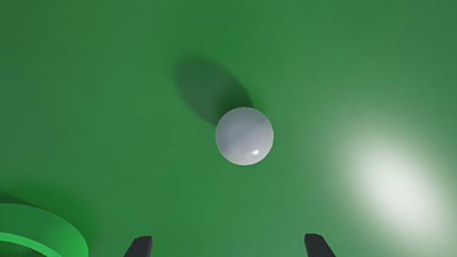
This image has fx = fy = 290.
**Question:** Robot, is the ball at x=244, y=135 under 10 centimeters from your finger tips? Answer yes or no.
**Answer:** Yes

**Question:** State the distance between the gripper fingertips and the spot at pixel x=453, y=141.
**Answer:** ~17 centimeters

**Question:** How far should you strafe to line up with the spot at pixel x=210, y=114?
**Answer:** Left 1 centimeter

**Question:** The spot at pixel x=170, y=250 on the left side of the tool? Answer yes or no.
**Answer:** Yes

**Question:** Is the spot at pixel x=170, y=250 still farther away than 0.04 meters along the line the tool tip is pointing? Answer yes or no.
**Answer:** Yes

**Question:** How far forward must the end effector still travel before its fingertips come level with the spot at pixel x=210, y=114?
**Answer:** ~8 centimeters

